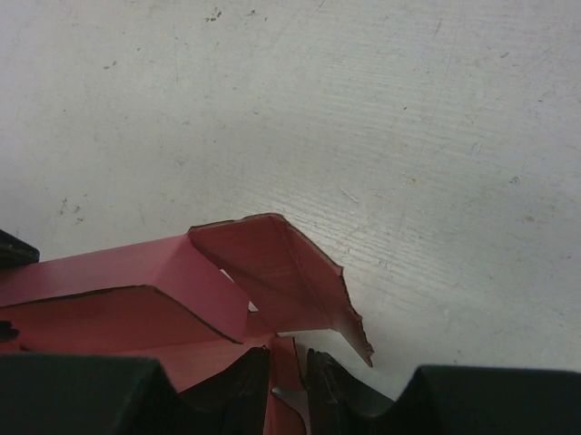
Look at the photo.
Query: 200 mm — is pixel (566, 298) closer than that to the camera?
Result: yep
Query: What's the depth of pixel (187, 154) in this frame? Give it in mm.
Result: 190 mm
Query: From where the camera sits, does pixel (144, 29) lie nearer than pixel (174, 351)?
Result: nope
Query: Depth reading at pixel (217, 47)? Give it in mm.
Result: 205 mm
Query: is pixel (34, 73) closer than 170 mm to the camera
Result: nope
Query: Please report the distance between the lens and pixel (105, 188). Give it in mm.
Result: 198 mm
